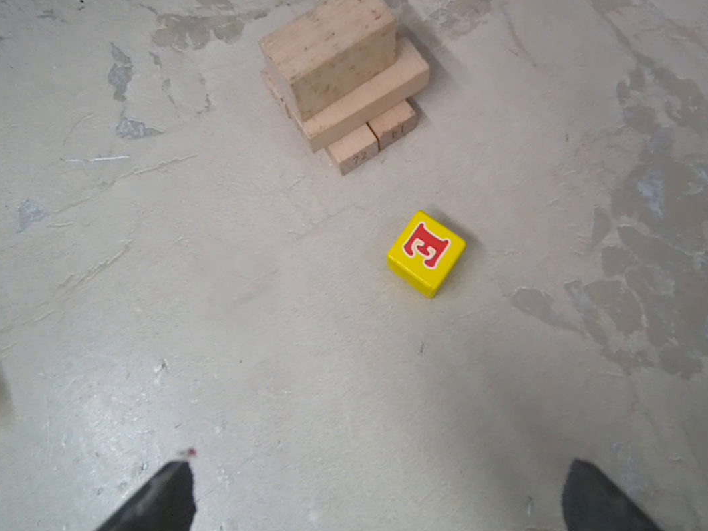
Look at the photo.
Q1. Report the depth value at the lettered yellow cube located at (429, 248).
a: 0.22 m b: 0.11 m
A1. a

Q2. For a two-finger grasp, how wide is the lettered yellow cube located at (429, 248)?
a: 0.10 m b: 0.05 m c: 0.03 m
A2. c

